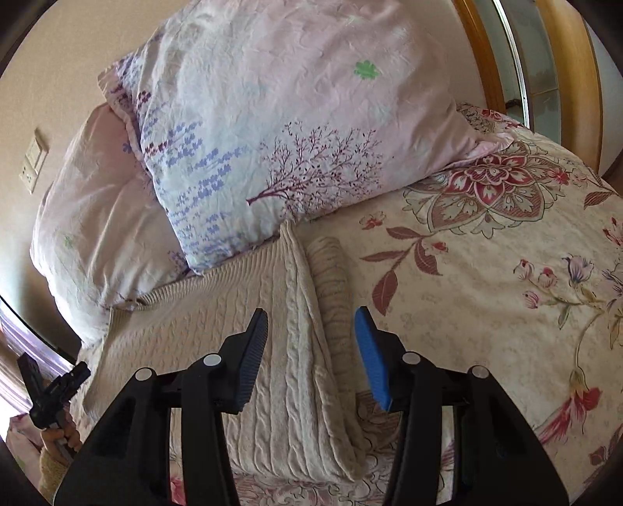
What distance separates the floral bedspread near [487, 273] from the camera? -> Depth: 5.5 inches.
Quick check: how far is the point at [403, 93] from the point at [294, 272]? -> Just about 7.7 inches.
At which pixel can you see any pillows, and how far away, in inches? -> [273, 136], 8.2 inches
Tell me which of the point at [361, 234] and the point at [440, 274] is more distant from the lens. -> The point at [361, 234].
